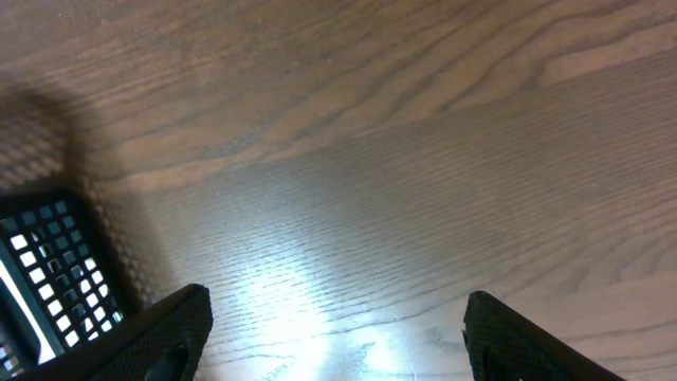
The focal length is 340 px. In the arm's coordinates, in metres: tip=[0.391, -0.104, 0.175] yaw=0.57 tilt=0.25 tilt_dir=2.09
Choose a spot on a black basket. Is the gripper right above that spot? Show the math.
Black basket: pixel (67, 286)
Spot straight below the gripper: (334, 191)
Gap right in the picture ≈ -0.190 m
Gap up in the picture ≈ -0.060 m
Picture right, in the arm's axes = (cos(yaw), sin(yaw)) = (cos(0.57), sin(0.57)) = (0.842, 0.540)
Picture up, in the arm's axes = (-sin(yaw), cos(yaw)) = (-0.540, 0.842)
Move = gap right × picture right + gap up × picture up = -0.190 × (0.842, 0.540) + (-0.060) × (-0.540, 0.842) = (-0.128, -0.153) m
Goal = tip + move = (0.391, -0.104) + (-0.128, -0.153) = (0.263, -0.257) m
Distance to move = √((-0.128)² + (-0.153)²) = 0.199 m
Lined up (within 0.02 m)? 0.199 ≥ 0.02, so no
